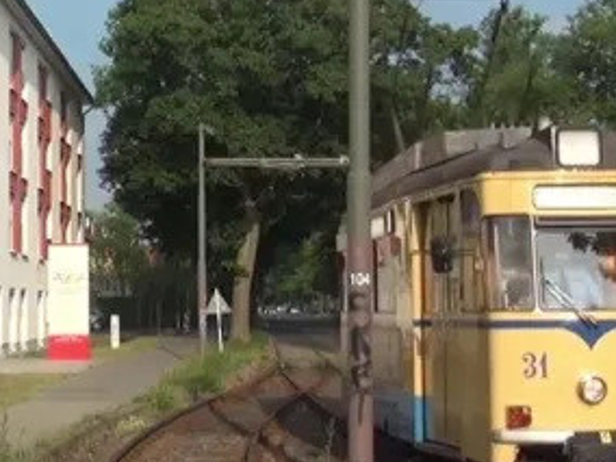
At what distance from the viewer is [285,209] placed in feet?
215

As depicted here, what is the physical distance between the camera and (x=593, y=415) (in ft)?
44.0

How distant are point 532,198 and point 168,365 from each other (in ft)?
114

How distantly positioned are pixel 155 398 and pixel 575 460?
17.4 meters

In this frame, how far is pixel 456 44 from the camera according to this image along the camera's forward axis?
206 ft

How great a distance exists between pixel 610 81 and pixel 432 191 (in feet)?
131

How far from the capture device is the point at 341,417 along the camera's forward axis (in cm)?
2584

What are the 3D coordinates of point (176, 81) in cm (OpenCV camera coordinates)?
(-516, -587, 6262)

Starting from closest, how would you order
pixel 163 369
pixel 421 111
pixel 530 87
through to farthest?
pixel 530 87 < pixel 163 369 < pixel 421 111

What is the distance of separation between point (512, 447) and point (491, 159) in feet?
7.95

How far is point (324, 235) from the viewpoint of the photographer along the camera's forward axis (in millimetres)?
70563

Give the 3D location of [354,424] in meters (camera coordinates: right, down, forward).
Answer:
(0.40, 1.71, 14.26)

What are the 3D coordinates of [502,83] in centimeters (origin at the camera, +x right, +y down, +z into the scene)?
(519, -398, 4413)

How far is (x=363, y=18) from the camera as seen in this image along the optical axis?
47.5 ft

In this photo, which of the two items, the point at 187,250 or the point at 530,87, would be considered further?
the point at 187,250

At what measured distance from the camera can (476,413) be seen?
13.8 meters

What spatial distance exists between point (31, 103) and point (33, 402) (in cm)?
3681

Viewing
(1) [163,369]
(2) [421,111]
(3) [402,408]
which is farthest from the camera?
(2) [421,111]

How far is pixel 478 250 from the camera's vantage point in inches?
542

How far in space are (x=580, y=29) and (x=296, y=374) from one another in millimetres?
18195

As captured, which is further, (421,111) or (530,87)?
(421,111)

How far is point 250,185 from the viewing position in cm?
6281

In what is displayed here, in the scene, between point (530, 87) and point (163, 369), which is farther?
point (163, 369)
